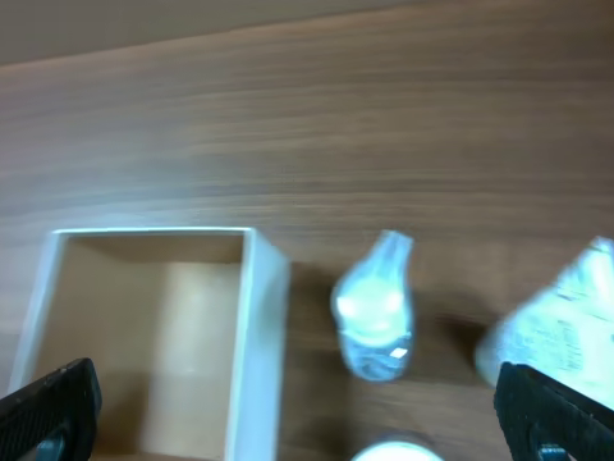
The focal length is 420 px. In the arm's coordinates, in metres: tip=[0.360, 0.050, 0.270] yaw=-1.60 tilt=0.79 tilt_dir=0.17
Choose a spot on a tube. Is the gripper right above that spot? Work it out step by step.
Tube: at (574, 334)
Where the gripper would land: (367, 380)
Gap right in the image ≈ 0.099 m
Gap up in the image ≈ 0.020 m
Image right, in the arm's axes = (cos(yaw), sin(yaw)) = (cos(-1.60), sin(-1.60)) = (-0.029, -1.000)
Image up, in the arm's axes = (-sin(yaw), cos(yaw)) = (1.000, -0.029)
Move = gap right × image right + gap up × image up = 0.099 × (-0.029, -1.000) + 0.020 × (1.000, -0.029) = (0.017, -0.100) m
Target = tip + move = (0.360, 0.050) + (0.017, -0.100) = (0.377, -0.050) m
Length of the move = √(0.017² + (-0.100)²) = 0.101 m
Lined up (within 0.02 m)? 0.101 ≥ 0.02, so no
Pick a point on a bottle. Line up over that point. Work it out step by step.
Bottle: at (372, 307)
Where the gripper would land: (367, 380)
Gap right in the image ≈ 0.009 m
Gap up in the image ≈ 0.036 m
Image right, in the arm's axes = (cos(yaw), sin(yaw)) = (cos(-1.60), sin(-1.60)) = (-0.029, -1.000)
Image up, in the arm's axes = (-sin(yaw), cos(yaw)) = (1.000, -0.029)
Move = gap right × image right + gap up × image up = 0.009 × (-0.029, -1.000) + 0.036 × (1.000, -0.029) = (0.036, -0.010) m
Target = tip + move = (0.360, 0.050) + (0.036, -0.010) = (0.396, 0.040) m
Length of the move = √(0.036² + (-0.010)²) = 0.037 m
Lined up before the move (within 0.02 m)? 0.037 ≥ 0.02, so no
